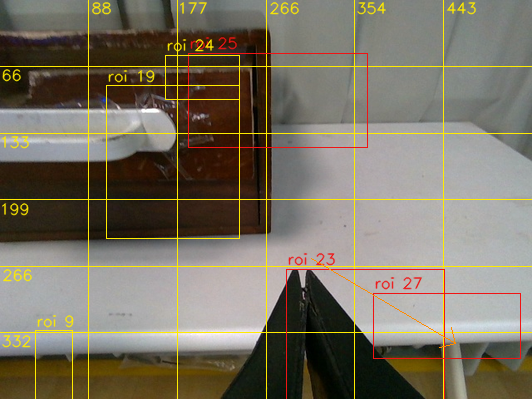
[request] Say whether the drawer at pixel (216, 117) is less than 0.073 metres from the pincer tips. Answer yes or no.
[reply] No
